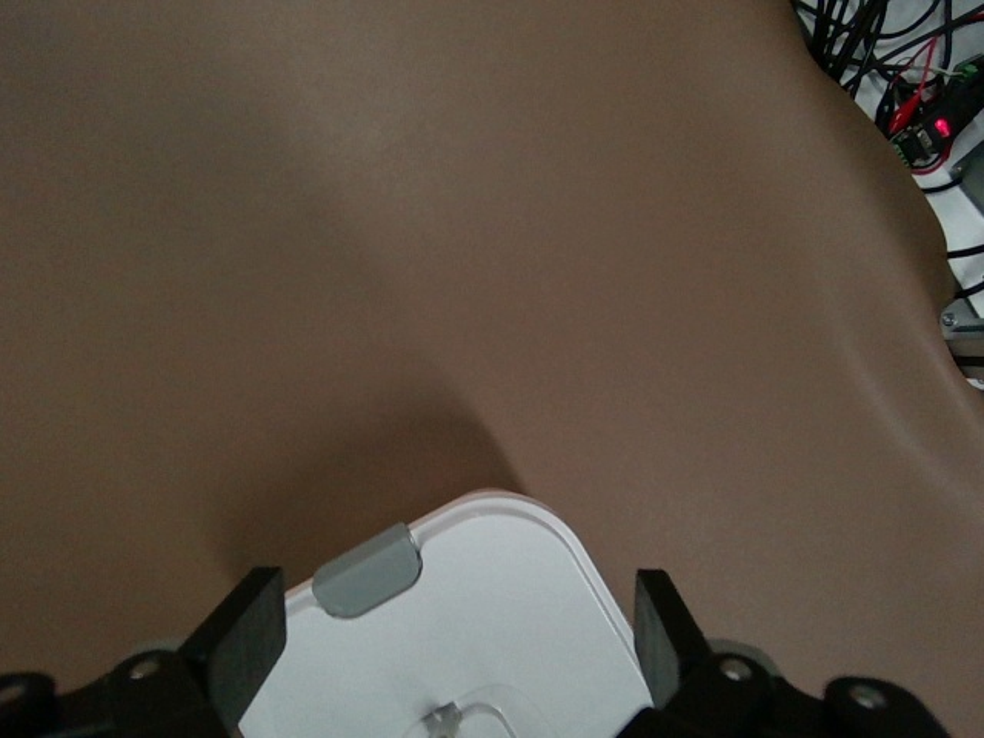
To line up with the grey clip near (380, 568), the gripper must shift left.
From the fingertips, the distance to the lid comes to 20.8 centimetres.
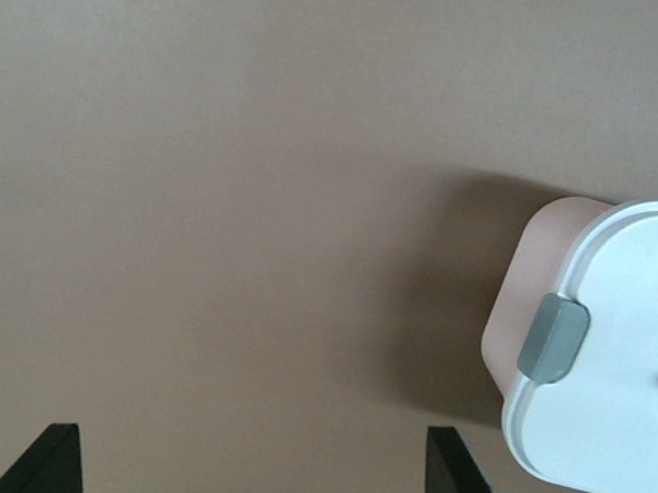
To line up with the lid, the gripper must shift right.
